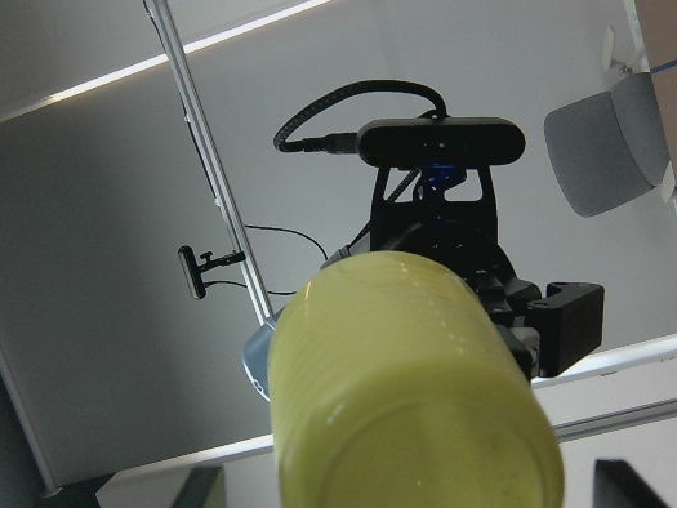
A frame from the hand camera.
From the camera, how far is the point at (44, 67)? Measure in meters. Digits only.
2.665
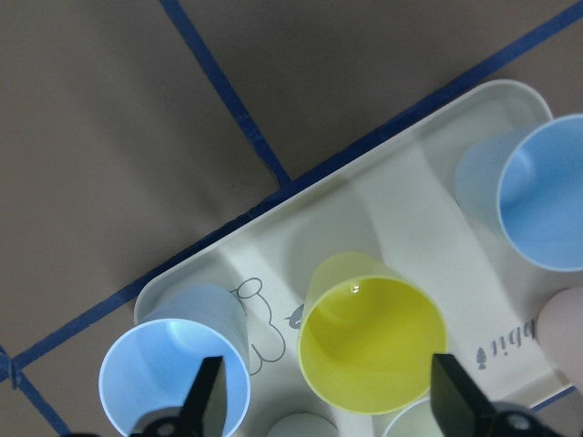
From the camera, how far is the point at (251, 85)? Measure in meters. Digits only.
0.273
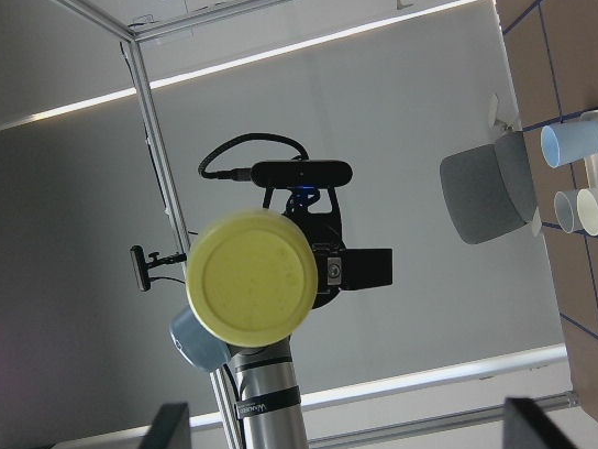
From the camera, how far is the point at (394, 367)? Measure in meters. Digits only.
2.598
